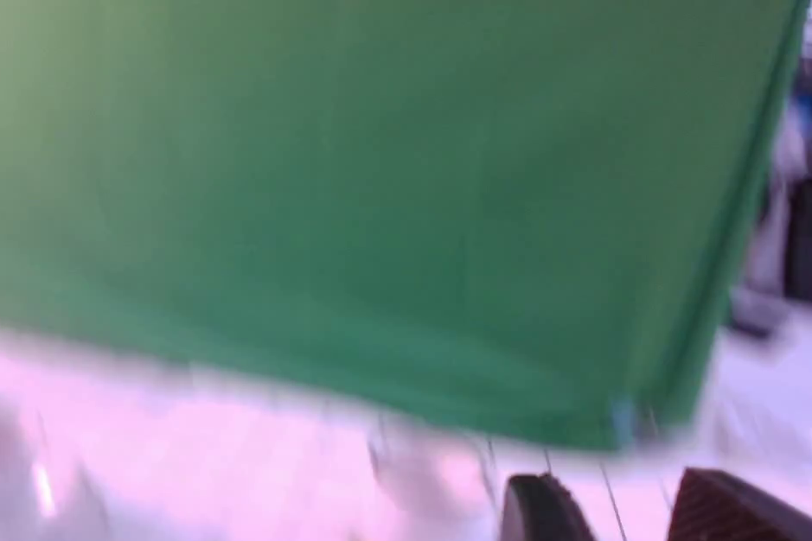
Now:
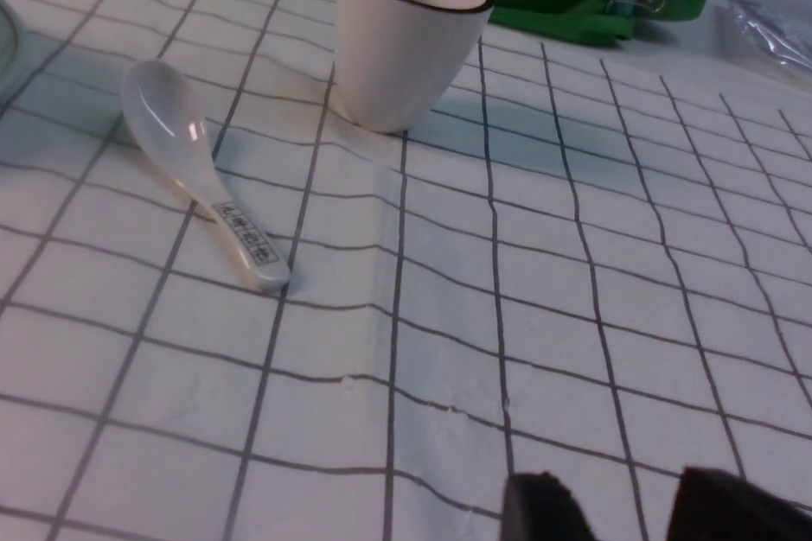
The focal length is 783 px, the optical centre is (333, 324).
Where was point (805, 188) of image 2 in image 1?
out of view
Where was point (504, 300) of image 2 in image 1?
out of view
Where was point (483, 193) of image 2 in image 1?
out of view
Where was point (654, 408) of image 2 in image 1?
out of view
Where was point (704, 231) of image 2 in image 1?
out of view
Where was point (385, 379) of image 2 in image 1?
out of view
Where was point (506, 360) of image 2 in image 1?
out of view
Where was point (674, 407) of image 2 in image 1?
out of view
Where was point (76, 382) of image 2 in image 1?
out of view
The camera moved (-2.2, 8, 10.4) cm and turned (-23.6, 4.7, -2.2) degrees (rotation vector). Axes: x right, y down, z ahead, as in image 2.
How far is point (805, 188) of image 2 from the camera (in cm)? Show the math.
Same point in image 1: out of view, so can't triangulate
Depth by eye ≈ 50.8 cm
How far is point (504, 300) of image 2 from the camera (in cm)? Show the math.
Same point in image 1: out of view, so can't triangulate
Depth by eye ≈ 35.0 cm
